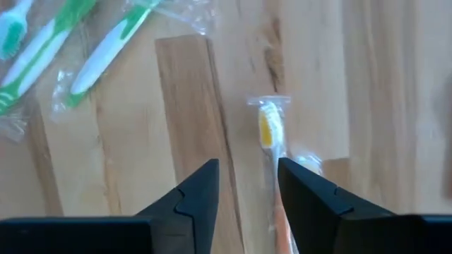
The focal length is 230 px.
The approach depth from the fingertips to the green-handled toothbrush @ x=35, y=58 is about 6.0cm.
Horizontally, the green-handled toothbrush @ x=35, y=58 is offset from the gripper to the left.
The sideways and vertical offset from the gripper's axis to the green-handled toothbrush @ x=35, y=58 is 14.0cm left and 4.5cm up.
